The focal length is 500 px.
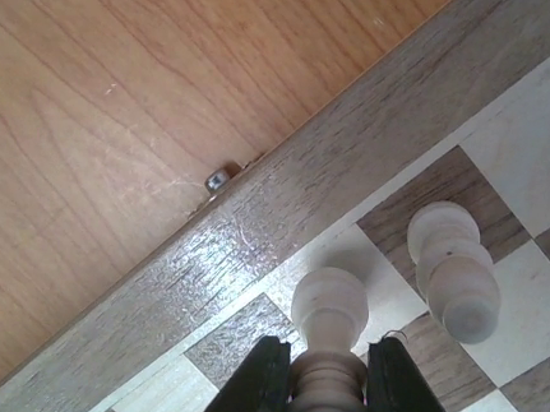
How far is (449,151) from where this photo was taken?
0.367 feet

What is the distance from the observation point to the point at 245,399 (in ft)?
0.226

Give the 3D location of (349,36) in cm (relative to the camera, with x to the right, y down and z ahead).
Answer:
(2.0, -4.6, 13.1)

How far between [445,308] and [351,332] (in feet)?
0.096

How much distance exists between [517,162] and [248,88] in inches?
2.91

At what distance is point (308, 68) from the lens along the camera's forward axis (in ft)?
0.446

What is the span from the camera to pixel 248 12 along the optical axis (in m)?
0.134

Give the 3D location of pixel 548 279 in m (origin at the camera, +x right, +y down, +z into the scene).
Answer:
(0.067, 0.018, 0.116)

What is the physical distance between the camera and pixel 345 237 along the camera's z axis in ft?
0.404

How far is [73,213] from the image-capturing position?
0.163 meters

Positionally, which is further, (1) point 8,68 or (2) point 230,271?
(1) point 8,68

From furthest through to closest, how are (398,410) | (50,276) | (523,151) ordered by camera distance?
1. (50,276)
2. (523,151)
3. (398,410)

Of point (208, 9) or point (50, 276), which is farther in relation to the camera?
point (50, 276)

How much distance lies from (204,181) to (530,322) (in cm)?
9.8

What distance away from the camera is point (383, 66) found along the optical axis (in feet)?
0.359

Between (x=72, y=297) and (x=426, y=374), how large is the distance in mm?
116

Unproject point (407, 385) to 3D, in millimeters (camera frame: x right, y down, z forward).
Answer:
(19, 26, 71)

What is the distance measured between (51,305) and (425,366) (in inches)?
4.85

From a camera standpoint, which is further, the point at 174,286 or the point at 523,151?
the point at 174,286

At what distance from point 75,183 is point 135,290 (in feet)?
0.142

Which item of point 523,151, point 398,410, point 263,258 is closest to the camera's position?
point 398,410

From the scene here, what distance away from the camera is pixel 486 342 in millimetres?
125

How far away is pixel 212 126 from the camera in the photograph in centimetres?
14.6
